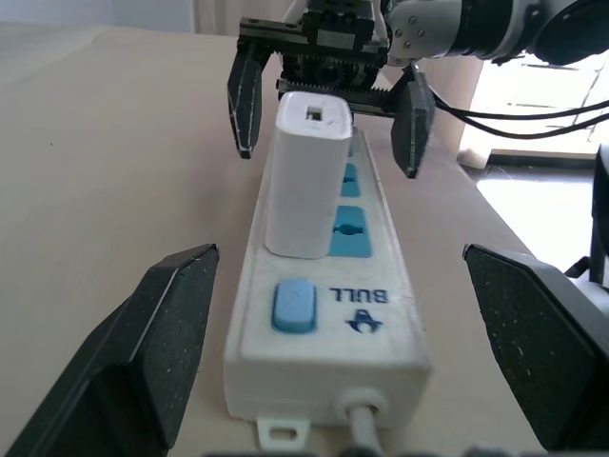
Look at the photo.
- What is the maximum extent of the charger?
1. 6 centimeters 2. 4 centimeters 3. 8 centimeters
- 1.
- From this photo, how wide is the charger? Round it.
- 2 centimeters
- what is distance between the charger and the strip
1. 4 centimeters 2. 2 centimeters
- 1.
